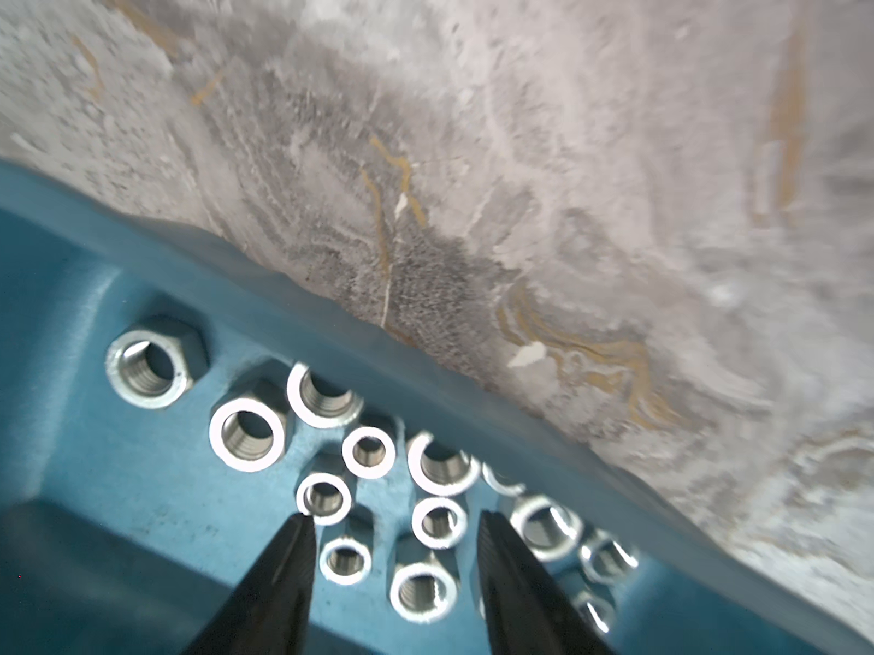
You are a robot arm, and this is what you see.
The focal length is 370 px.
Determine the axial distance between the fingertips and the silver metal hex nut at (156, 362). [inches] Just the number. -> 1.5
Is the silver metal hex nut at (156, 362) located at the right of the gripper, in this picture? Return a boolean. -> False
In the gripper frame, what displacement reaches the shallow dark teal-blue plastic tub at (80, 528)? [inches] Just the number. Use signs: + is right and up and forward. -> -4.6, -1.3, 0.9
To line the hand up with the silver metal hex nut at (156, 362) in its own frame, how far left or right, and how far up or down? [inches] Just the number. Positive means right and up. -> -3.1, 1.0
